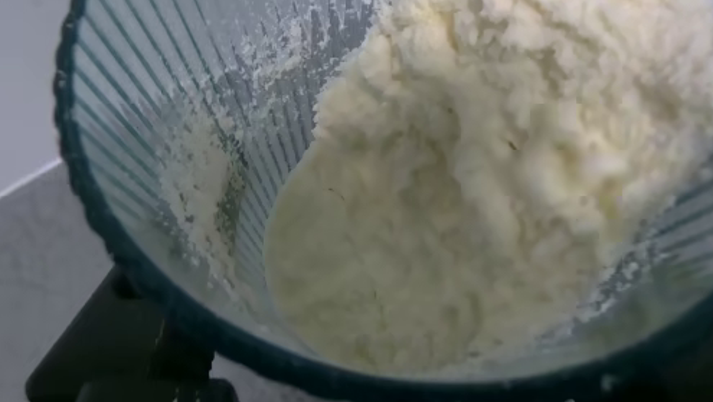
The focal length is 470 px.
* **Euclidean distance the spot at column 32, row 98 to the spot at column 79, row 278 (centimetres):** 13
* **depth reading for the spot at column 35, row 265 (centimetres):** 34
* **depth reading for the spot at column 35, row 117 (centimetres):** 33
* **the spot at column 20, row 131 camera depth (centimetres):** 34
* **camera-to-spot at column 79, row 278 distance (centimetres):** 33
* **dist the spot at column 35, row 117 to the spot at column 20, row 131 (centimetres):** 2
